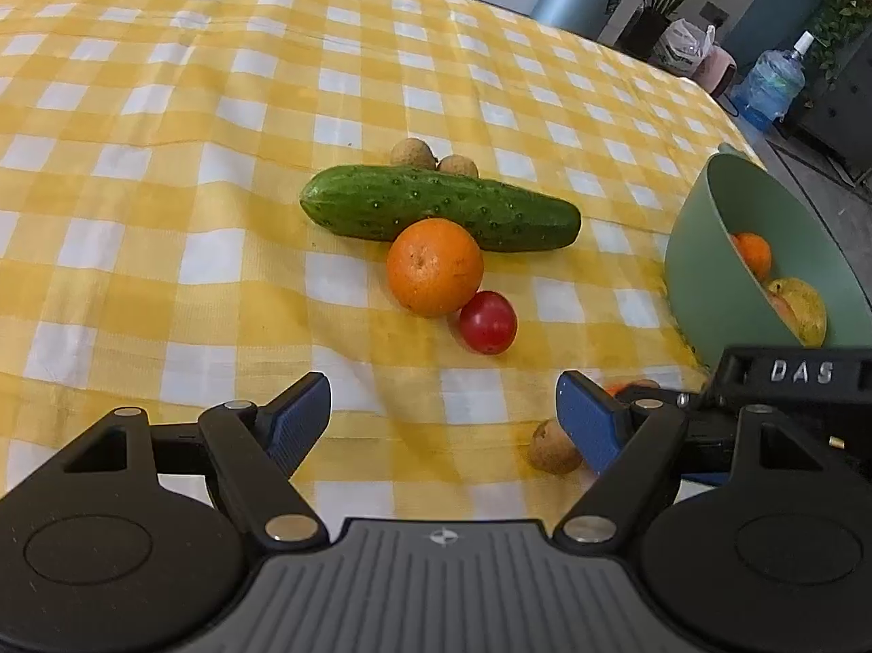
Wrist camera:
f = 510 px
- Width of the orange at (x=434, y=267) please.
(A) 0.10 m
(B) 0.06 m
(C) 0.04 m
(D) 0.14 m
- C
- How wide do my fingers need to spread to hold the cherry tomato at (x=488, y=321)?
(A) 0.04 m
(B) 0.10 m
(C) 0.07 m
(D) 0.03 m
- D
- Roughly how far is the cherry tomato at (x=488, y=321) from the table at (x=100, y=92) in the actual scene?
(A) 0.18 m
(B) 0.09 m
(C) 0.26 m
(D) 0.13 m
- C
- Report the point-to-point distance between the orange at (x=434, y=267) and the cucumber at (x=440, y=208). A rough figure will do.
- 0.04 m.
